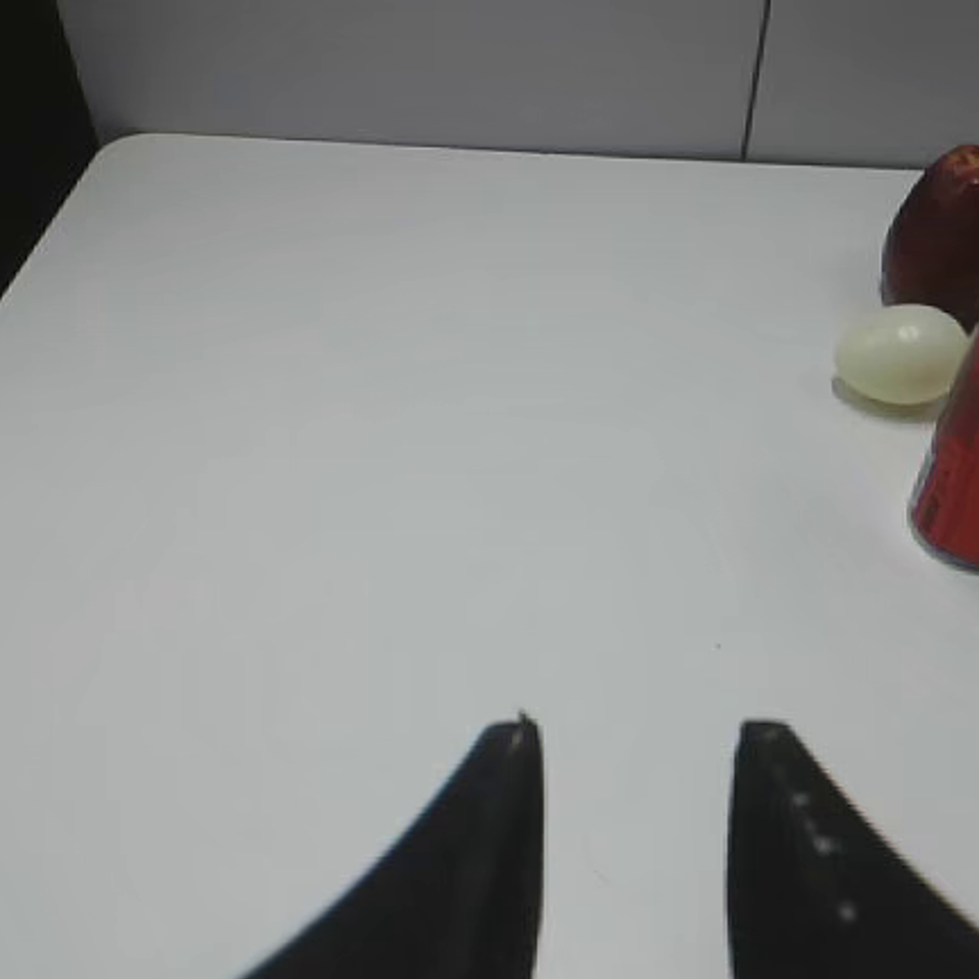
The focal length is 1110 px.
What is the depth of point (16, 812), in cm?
35.7
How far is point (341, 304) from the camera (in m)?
0.549
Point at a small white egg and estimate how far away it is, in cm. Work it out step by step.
Position in the image: (900, 352)
Edges: (901, 307), (901, 404)
Size in pixels = 404 − 307 = 97 px
Physical size ≈ 4.3 cm
Distance = focal length × physical size / size in pixels = 1110 × 4.3 / 97 = 49.2 cm
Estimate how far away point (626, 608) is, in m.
0.421
